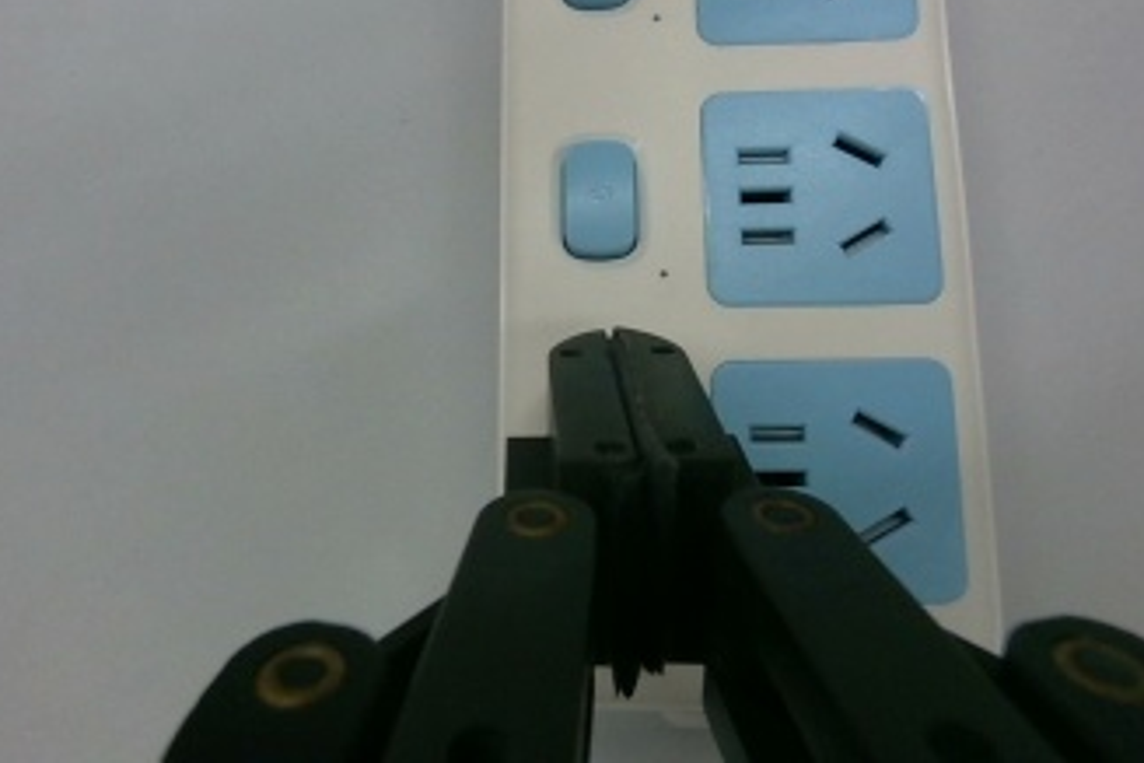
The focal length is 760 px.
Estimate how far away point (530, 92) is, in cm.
12.2
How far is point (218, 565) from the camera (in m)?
0.142
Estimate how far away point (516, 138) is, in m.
0.121
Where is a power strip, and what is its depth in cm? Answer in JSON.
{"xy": [736, 208], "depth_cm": 11.6}
